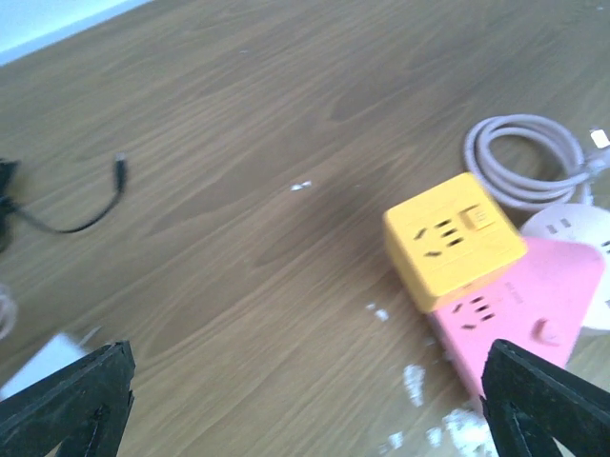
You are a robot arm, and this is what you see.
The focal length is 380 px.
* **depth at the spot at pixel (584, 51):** 436mm
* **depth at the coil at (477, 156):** 354mm
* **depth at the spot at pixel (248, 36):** 380mm
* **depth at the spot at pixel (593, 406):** 63mm
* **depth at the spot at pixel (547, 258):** 252mm
